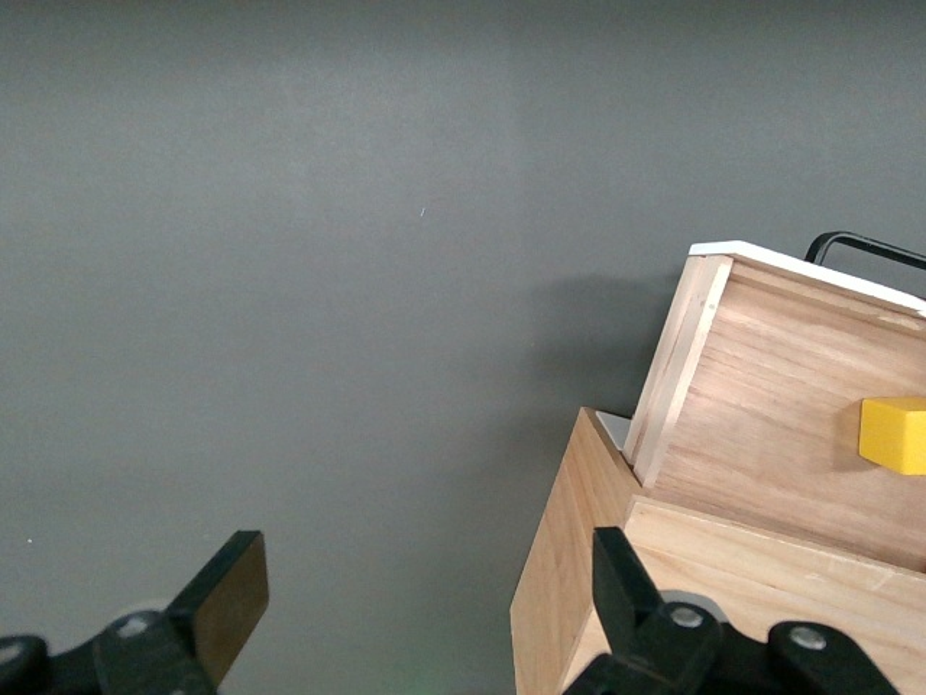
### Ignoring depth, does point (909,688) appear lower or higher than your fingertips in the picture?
Lower.

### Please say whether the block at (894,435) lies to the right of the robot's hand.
Yes.

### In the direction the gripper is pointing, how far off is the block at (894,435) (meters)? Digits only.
0.251

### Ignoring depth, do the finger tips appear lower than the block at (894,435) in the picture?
Yes.

